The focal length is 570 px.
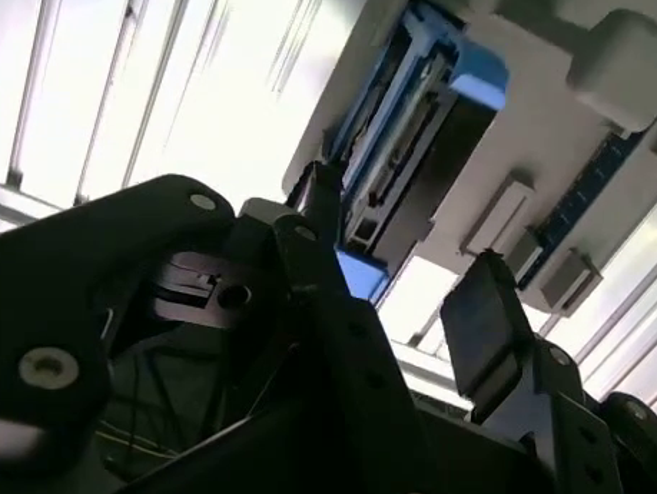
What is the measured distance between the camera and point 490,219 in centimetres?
33.8

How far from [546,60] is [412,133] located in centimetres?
16.8

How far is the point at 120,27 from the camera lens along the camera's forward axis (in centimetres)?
31.3

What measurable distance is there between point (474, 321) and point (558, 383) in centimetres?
3.3

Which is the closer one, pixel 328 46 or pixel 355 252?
pixel 355 252

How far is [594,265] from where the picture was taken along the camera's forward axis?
363 millimetres

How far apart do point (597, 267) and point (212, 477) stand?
0.36 meters

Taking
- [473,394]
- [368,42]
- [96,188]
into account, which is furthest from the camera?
[96,188]

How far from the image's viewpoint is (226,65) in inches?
12.62

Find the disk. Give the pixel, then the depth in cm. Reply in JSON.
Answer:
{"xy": [405, 116], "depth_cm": 18.1}

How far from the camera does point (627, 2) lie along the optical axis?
0.29 m

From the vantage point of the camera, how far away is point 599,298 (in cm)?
38.4

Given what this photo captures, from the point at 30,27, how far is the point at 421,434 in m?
0.33

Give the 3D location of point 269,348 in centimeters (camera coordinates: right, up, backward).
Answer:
(-1.0, -1.8, -9.9)

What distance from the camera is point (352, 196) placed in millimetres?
206

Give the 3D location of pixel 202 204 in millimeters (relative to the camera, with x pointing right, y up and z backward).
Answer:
(-23, 8, -105)

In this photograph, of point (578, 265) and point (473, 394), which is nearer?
point (473, 394)

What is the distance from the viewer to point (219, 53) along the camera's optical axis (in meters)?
0.32
